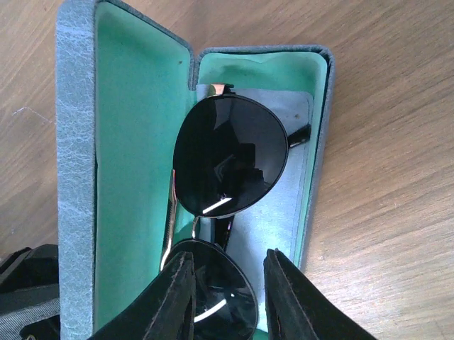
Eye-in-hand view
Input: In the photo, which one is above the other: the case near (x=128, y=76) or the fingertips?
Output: the case near (x=128, y=76)
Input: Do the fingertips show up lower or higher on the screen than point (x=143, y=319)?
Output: higher
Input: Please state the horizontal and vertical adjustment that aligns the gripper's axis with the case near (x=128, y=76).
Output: left: 1.6 inches and up: 2.2 inches
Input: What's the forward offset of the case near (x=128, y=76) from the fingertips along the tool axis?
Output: 1.8 inches
